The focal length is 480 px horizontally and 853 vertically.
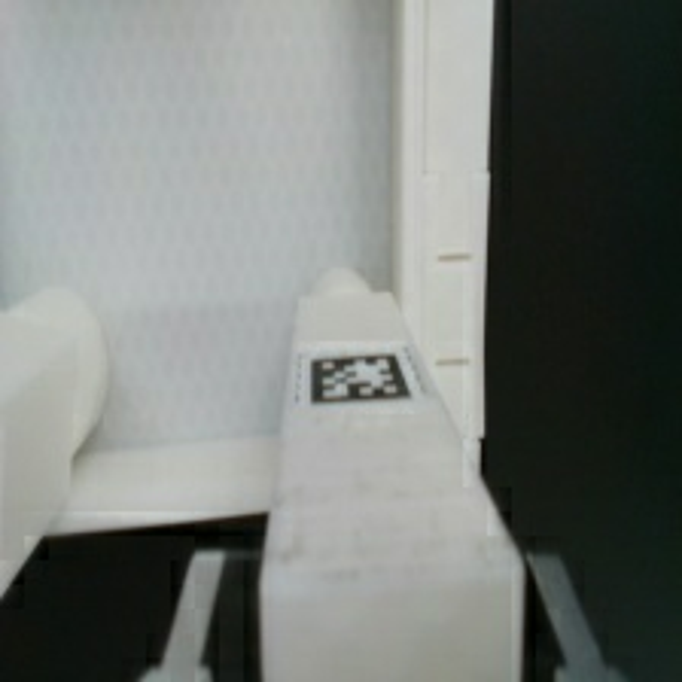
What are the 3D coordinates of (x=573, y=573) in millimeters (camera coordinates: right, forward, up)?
(98, 208, -58)

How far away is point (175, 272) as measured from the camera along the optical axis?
17.9 centimetres

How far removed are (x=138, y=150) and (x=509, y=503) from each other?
0.17 metres

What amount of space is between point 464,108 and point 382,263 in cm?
4.6

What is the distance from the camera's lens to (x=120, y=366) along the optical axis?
0.595ft

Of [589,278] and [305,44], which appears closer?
[305,44]

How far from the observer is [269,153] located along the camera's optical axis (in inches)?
6.91

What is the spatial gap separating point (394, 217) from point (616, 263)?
0.09m

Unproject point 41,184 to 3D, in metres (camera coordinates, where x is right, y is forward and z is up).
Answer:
(-0.108, 0.171, 0.030)

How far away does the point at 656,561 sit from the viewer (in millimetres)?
211

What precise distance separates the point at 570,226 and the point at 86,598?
21.0 centimetres

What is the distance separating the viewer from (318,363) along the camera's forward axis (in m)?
0.10

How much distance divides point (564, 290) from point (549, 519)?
55mm

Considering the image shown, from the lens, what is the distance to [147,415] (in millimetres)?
184

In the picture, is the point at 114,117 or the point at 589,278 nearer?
the point at 114,117

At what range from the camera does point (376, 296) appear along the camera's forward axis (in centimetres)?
17.1

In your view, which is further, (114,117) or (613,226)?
(613,226)

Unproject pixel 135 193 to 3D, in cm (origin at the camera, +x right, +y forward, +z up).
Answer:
(-7.6, 17.4, 2.9)

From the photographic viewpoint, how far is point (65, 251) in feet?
0.57

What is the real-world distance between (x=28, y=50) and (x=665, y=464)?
0.26m

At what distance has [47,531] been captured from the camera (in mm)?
155
